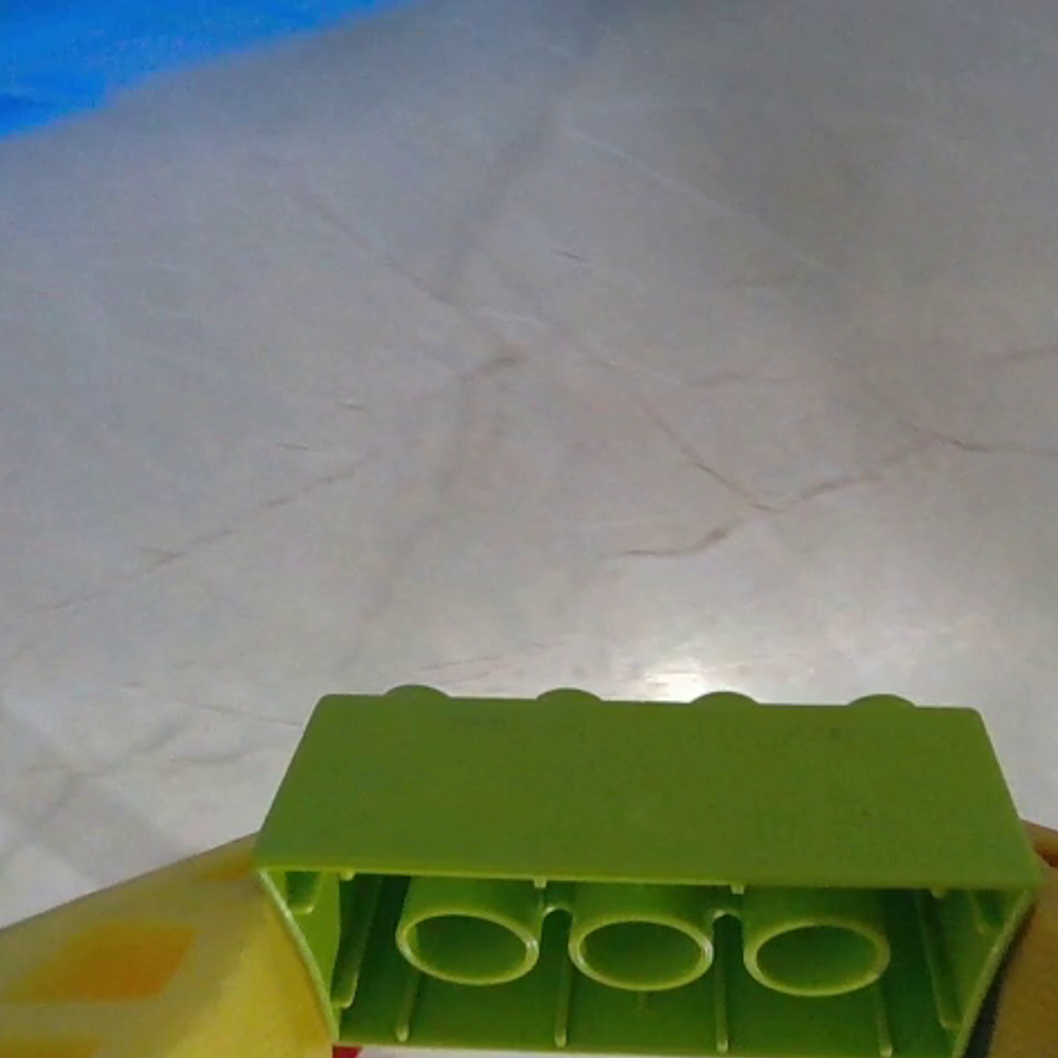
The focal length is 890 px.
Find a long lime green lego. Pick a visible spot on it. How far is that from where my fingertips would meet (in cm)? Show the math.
Where the fingertips would meet: at (648, 874), depth ≈ 9.3 cm
Long lime green lego: at (731, 877), depth ≈ 7.0 cm
Ahead = object depth − fingertip depth = 7.0 − 9.3 = -2.3 cm
Right of the fingertips ≈ 0.6 cm
Down from the fingertips ≈ -0.8 cm
Straight-line distance = √(ahead² + right² + down²) = √((-2.3)² + 0.6² + (-0.8)²) = 2.5 cm
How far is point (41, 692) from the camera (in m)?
0.224
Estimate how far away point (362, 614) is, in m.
0.199
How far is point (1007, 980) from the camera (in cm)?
8.1
